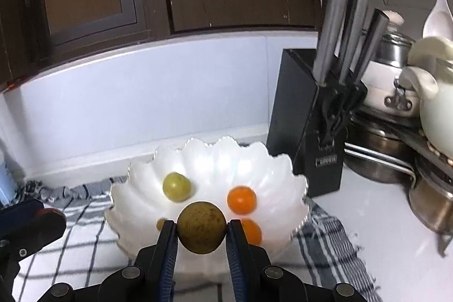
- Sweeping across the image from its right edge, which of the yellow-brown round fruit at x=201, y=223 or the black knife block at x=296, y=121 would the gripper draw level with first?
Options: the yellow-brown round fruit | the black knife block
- the black knife block
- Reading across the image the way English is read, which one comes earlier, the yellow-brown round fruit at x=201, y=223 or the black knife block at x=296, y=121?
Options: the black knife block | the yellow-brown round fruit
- the yellow-brown round fruit
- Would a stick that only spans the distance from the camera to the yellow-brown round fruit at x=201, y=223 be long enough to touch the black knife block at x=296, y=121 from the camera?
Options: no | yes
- no
